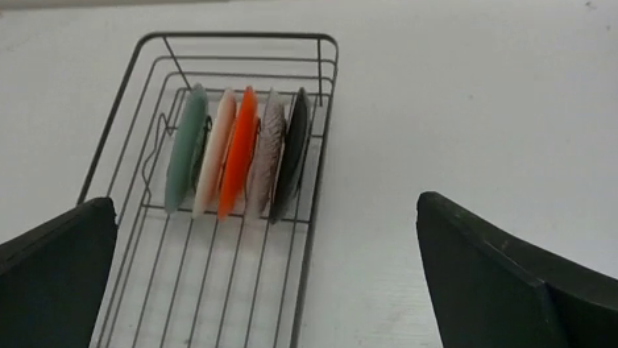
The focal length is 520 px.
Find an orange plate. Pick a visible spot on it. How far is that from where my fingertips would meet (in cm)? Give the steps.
Where the fingertips would meet: at (264, 205), depth ≈ 14.9 cm
Orange plate: at (241, 148), depth ≈ 51.8 cm
Ahead = object depth − fingertip depth = 51.8 − 14.9 = 36.9 cm
Right of the fingertips ≈ -3.6 cm
Down from the fingertips ≈ -0.9 cm
Straight-line distance = √(ahead² + right² + down²) = √(36.9² + (-3.6)² + (-0.9)²) = 37.1 cm
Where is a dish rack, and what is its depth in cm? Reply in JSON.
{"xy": [196, 328], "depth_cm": 56.2}
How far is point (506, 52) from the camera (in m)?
0.662
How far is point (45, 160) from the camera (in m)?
0.711
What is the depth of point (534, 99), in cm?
62.2
